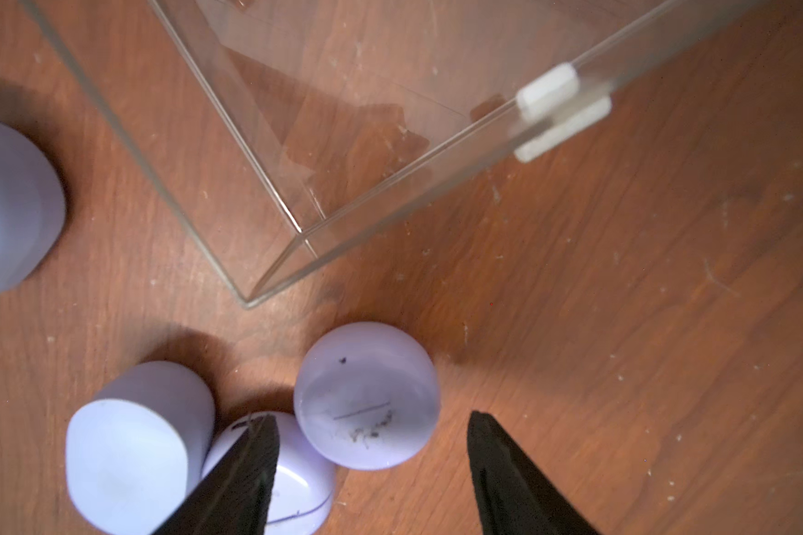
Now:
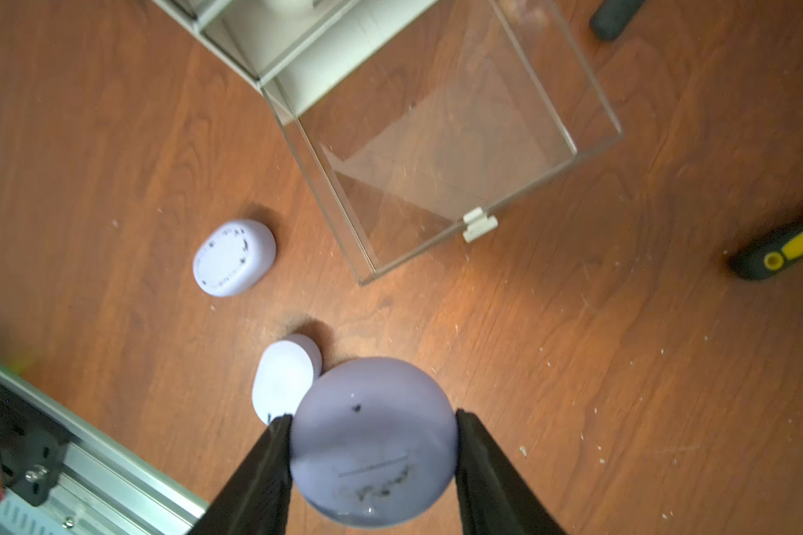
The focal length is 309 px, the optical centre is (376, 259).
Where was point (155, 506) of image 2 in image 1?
out of view
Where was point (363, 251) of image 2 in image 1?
[270, 189]
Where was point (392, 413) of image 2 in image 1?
moved
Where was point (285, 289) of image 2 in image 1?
[112, 275]
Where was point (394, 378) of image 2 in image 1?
moved
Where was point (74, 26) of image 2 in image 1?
out of view
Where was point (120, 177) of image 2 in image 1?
out of view
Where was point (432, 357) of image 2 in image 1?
hidden
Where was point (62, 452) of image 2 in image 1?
out of view
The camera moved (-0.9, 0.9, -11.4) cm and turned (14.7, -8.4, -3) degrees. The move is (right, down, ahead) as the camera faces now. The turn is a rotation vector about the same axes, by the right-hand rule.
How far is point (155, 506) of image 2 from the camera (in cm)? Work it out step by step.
Match in image 1: out of view, so can't triangulate
Estimated depth ≈ 25.8 cm
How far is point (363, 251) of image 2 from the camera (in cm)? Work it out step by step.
Match in image 1: (270, 189)
Lens distortion: small
With the camera's turn undone = (270, 189) rotated by (-14.7, 8.4, 3) degrees = (322, 267)
Shift in x = 322 − 363 = -41 px
Pixels from centre = 322 − 376 = -54 px
Depth = (focal length × move right − pixels from centre × move ahead) ÷ shift = (309 × (-0.9) − (-54) × (-11.4)) ÷ (-41) = (-278.1 − 615.6) ÷ (-41) = -893.7 ÷ (-41) = 21.8 cm
